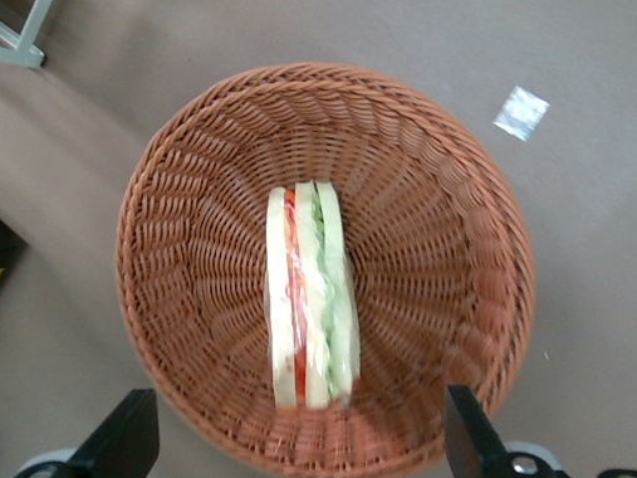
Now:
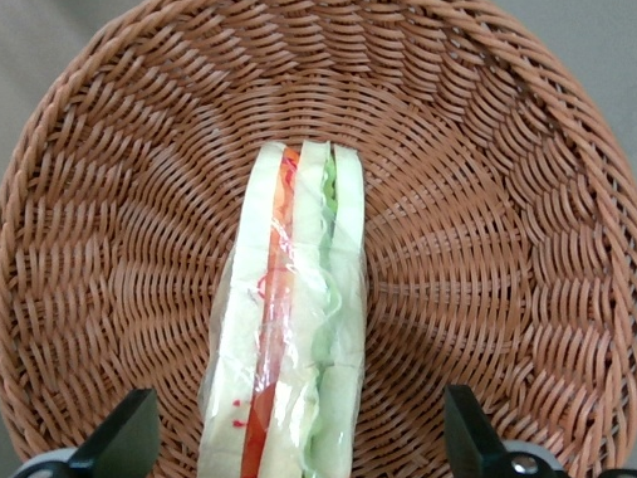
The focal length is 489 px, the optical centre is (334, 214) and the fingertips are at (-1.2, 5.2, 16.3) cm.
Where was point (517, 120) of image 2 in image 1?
[428, 145]
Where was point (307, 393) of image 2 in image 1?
[322, 346]
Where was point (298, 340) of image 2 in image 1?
[313, 318]
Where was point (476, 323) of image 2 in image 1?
[434, 275]
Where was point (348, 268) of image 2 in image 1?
[336, 268]
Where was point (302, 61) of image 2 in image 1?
[283, 123]
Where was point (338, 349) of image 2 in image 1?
[336, 318]
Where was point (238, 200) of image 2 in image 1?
[263, 228]
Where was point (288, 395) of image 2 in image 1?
[313, 348]
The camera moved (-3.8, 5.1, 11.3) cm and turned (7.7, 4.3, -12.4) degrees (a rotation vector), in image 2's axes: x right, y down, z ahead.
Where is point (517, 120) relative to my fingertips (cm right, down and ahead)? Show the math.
Match in image 1: (428, 145)
Lens distortion: small
With the camera's turn undone = (428, 145) rotated by (-7.7, -4.3, 12.4) degrees = (395, 229)
Shift in x = 395 − 517 = -122 px
Pixels from centre = 395 − 334 = 61 px
Depth = (focal length × move right − pixels from centre × move ahead) / shift = (489 × (-3.8) − 61 × 11.3) / (-122) = (-1858.2 − 689.3) / (-122) = -2547.5 / (-122) = 20.9 cm
Right of the camera = (x − centre x) × depth / focal length = (517 − 334) × 20.9 / 489 = 7.8 cm
Down from the camera = (y − centre y) × depth / focal length = (120 − 214) × 20.9 / 489 = -4.0 cm
From the fingertips = (right, down, depth) − fingertips = (7.8, -4.0, 20.9) − (-1.2, 5.2, 16.3) = (9.0, -9.2, 4.6) cm
Between the fingers? no
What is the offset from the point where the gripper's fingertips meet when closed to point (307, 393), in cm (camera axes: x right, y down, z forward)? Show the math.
Match in image 1: (322, 346)
Lens distortion: small
With the camera's turn undone = (322, 346) rotated by (-7.7, -4.3, 12.4) degrees = (247, 410)
Shift in x = 247 − 307 = -60 px
Pixels from centre = 247 − 334 = -87 px
Depth = (focal length × move right − pixels from centre × move ahead) / shift = (489 × (-3.8) − (-87) × 11.3) / (-60) = (-1858.2 − (-983.1)) / (-60) = -875.1 / (-60) = 14.6 cm
Right of the camera = (x − centre x) × depth / focal length = (307 − 334) × 14.6 / 489 = -0.8 cm
Down from the camera = (y − centre y) × depth / focal length = (393 − 214) × 14.6 / 489 = 5.3 cm
From the fingertips = (right, down, depth) − fingertips = (-0.8, 5.3, 14.6) − (-1.2, 5.2, 16.3) = (0.4, 0.1, -1.7) cm
Between the fingers? yes
